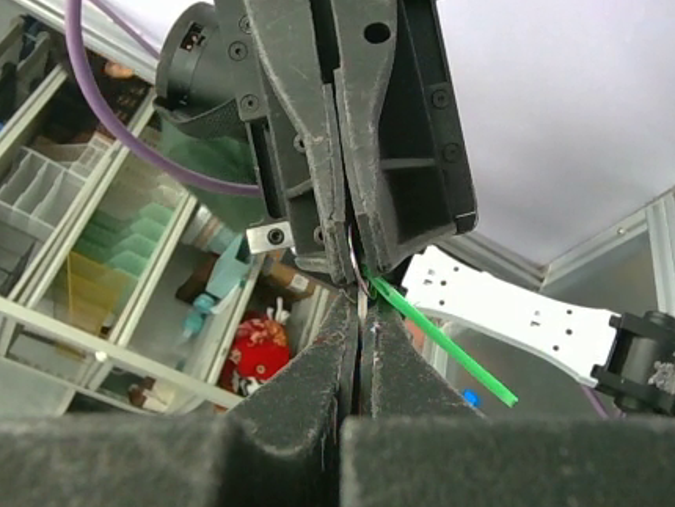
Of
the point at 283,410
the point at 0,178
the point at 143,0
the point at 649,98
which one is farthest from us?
the point at 0,178

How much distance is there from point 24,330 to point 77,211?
0.437 meters

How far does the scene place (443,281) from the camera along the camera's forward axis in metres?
0.565

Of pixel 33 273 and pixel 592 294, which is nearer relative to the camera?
pixel 592 294

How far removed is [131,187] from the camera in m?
2.450

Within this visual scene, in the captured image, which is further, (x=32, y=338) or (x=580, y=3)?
(x=32, y=338)

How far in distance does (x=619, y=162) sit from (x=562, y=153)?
0.071 m

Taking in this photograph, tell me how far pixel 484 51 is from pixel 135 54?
0.399 metres

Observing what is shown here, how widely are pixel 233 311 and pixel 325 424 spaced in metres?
2.240

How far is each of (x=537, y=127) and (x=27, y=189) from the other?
192.6cm

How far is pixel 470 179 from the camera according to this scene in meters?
0.200

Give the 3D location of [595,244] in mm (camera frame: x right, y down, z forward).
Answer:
(361, -13, 833)

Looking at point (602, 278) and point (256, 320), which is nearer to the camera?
point (602, 278)

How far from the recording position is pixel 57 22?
71.4cm

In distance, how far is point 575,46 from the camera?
0.617 m

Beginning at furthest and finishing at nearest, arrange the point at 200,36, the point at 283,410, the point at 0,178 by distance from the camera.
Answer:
the point at 0,178 → the point at 200,36 → the point at 283,410

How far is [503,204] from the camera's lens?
2.742 ft

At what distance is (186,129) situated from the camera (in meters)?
0.292

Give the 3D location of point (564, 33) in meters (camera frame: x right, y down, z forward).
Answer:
(0.235, -0.228, 0.608)

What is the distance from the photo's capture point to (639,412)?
506mm

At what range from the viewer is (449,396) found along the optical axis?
8.5 cm

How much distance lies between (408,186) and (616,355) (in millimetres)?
403

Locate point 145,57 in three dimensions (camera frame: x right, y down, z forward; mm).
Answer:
(-222, -229, 726)
